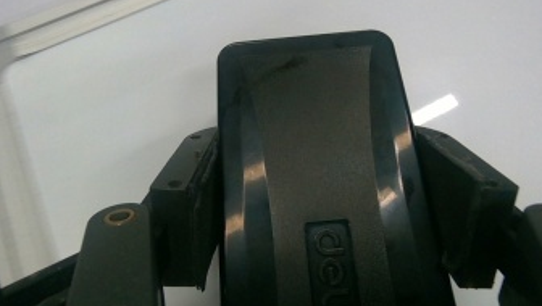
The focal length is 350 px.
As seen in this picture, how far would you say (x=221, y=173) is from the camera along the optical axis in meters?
0.084

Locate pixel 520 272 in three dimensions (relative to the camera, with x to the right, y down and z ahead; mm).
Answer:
(44, 21, 60)

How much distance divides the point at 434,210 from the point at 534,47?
10.3cm

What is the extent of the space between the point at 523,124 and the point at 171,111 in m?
0.127

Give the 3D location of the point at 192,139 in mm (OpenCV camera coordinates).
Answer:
(-20, -4, 92)

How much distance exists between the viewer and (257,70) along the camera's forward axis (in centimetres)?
9.0

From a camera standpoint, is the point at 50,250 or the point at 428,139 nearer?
the point at 428,139

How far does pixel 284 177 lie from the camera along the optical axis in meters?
0.079

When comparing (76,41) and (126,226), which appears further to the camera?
(76,41)

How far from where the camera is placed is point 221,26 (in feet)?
0.455

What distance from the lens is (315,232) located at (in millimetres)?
74

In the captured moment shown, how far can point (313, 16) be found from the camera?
5.49 inches

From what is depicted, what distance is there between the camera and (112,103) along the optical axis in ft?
0.419

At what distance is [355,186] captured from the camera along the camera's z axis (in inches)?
3.06

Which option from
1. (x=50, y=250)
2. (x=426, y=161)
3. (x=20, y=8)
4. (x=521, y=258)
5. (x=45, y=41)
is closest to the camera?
(x=521, y=258)

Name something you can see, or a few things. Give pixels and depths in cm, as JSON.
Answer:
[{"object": "black eraser", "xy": [315, 197], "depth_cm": 7.7}]

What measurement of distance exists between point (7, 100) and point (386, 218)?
0.437 feet

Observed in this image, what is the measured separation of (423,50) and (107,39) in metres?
0.123
